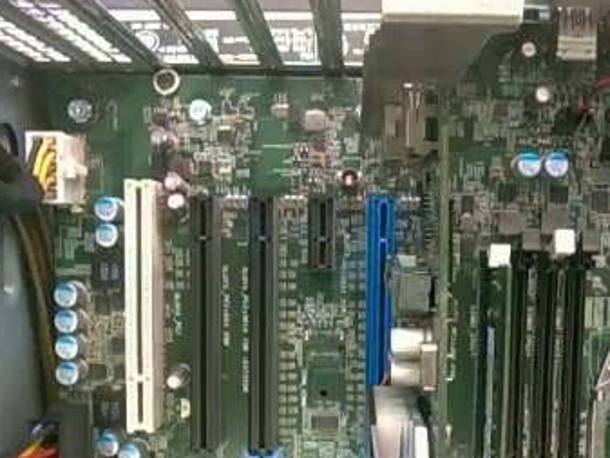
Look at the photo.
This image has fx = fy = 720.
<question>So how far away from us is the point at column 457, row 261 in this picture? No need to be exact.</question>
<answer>The point at column 457, row 261 sits about 25 cm away.</answer>
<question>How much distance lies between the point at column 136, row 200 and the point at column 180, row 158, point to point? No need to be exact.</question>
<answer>~2 cm</answer>
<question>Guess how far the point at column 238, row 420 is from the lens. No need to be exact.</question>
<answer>25 cm or so.</answer>
